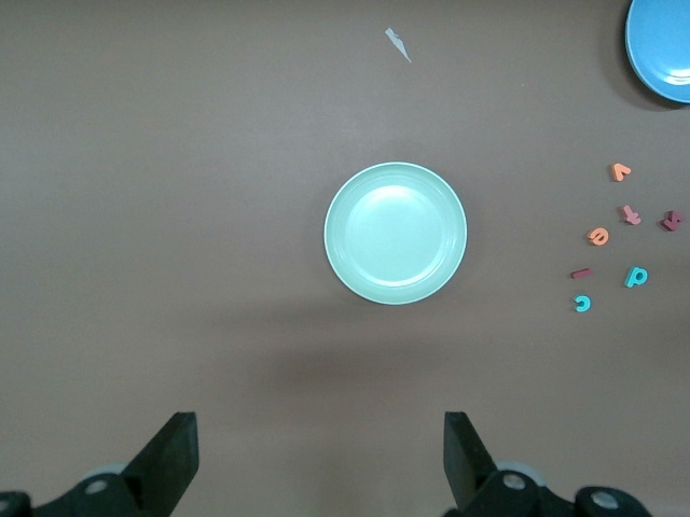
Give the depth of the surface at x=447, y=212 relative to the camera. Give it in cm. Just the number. 58.5
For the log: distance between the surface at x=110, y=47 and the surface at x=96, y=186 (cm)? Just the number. 18.8
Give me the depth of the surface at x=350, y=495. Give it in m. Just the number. 0.654
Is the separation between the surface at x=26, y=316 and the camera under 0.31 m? Nope.
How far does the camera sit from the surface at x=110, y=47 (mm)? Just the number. 558
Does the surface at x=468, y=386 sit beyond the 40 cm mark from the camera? Yep.
